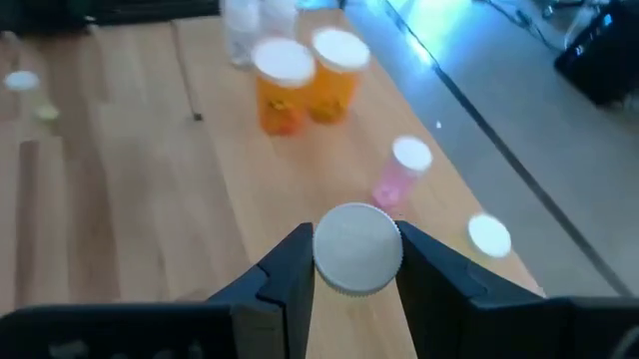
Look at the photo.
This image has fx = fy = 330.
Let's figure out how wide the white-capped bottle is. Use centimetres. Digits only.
2.5
